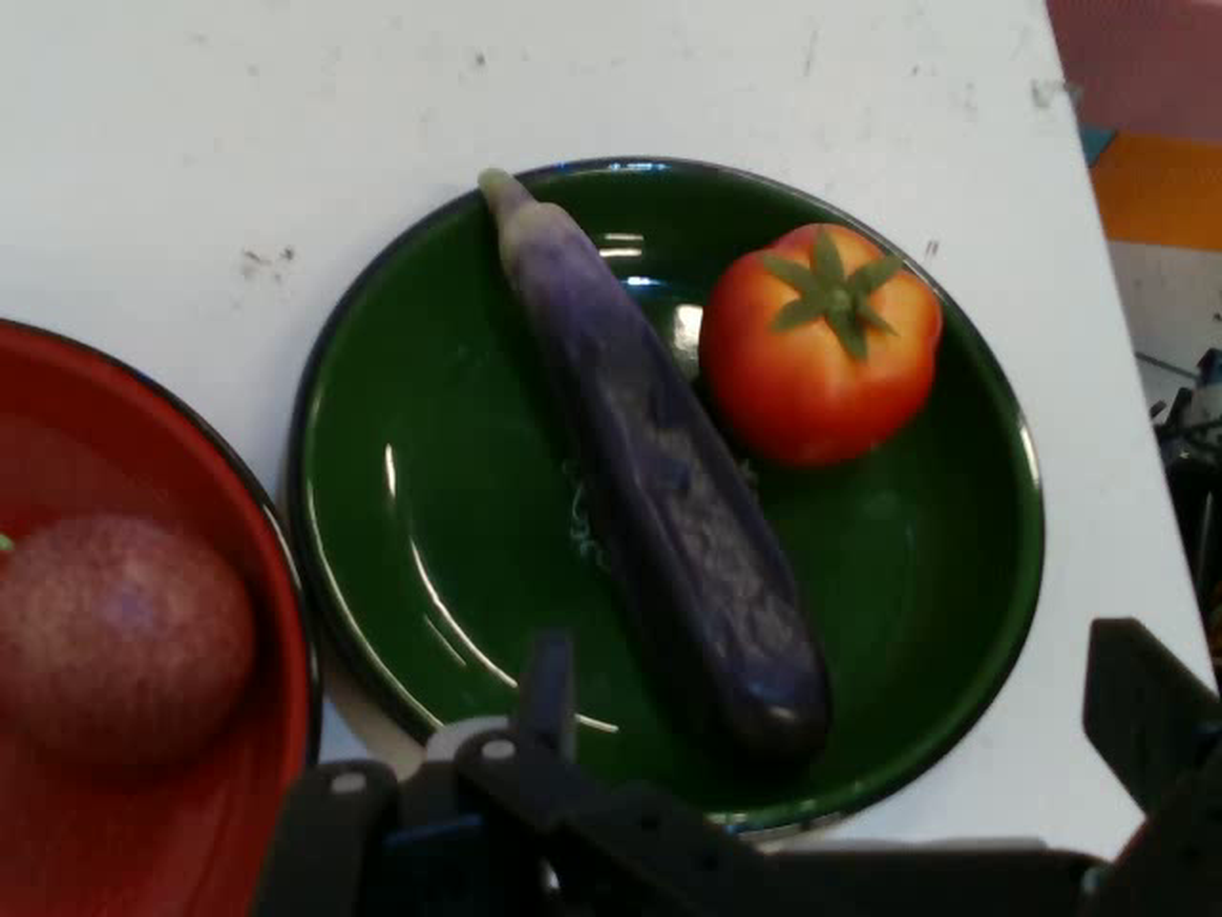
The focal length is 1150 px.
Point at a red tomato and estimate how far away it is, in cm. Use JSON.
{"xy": [823, 344], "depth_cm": 33.5}
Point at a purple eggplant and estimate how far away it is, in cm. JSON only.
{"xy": [661, 499], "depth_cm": 33.1}
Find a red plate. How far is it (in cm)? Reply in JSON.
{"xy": [113, 841], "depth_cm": 30.2}
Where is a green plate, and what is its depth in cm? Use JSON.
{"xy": [461, 518], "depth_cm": 35.8}
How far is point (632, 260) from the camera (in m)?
0.407
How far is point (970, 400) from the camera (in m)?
0.376
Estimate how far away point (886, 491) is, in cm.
38.2
